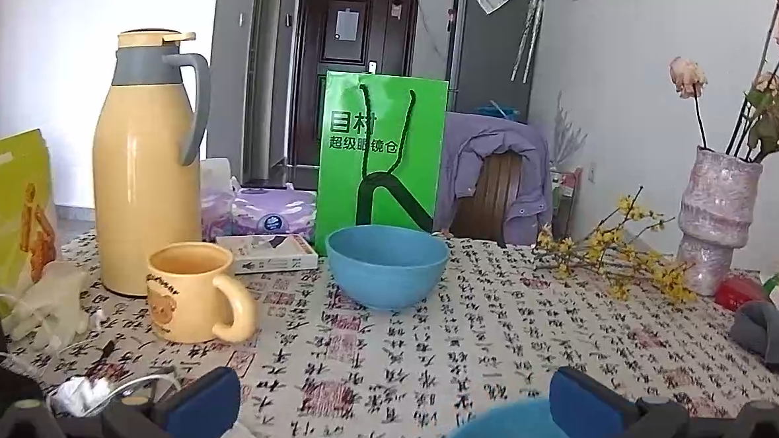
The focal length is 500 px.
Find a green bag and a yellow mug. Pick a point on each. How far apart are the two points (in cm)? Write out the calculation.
Green bag: pixel (381, 124), depth: about 67.1 cm
Yellow mug: pixel (194, 300), depth: about 44.8 cm
Difference in the image plane: about 28.3 cm
Depth difference = 67.1 - 44.8 = 22.3 cm
Distance = sqrt(difference in the image plane^2 + depth difference^2) = sqrt(28.3^2 + 22.3^2) = 36.0 cm
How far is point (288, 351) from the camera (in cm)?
47.6
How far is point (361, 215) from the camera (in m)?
0.713
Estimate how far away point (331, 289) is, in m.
0.625
